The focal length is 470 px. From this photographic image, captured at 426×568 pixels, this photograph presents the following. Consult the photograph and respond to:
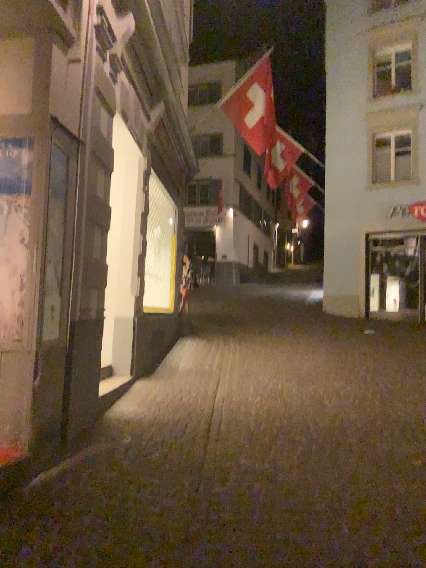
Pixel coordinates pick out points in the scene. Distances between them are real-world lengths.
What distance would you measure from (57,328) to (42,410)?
23.5 inches

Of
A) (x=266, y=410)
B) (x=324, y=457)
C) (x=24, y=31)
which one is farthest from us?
(x=266, y=410)

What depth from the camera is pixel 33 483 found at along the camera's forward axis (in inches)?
120

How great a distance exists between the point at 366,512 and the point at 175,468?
4.45 ft

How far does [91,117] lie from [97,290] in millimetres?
1477

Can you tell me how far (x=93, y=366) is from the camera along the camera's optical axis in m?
4.23

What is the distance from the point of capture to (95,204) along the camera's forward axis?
4.08 meters

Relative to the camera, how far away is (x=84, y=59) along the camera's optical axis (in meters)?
3.79

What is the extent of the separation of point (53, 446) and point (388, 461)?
102 inches

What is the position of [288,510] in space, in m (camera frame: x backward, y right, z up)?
(-2.95, 0.48, -1.45)

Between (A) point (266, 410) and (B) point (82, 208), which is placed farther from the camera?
(A) point (266, 410)

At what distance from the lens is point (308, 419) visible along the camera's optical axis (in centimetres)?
472

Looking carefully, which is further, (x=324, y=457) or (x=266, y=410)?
(x=266, y=410)

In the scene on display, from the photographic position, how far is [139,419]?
4.48 metres

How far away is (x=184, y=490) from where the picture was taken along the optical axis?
318 cm

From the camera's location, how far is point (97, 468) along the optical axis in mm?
3383

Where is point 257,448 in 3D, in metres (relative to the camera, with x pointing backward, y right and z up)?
(-3.96, 0.38, -1.43)

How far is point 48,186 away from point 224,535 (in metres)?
2.53

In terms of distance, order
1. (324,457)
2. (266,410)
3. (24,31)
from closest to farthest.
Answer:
1. (24,31)
2. (324,457)
3. (266,410)

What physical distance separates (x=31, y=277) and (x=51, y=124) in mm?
1105

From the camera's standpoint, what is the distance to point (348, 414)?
4848 mm

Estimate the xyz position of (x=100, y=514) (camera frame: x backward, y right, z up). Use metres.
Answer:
(-2.75, -0.65, -1.38)
